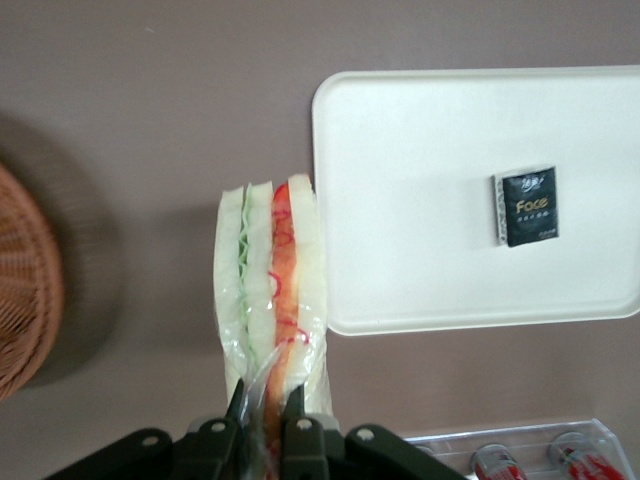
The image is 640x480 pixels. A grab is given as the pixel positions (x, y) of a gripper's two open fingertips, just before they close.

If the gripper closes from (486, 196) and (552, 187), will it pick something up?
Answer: Yes

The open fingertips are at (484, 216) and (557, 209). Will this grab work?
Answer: Yes

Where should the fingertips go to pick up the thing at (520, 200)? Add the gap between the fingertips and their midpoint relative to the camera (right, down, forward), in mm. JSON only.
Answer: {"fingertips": [[481, 209], [558, 189]], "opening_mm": 83, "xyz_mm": [204, -47, 400]}

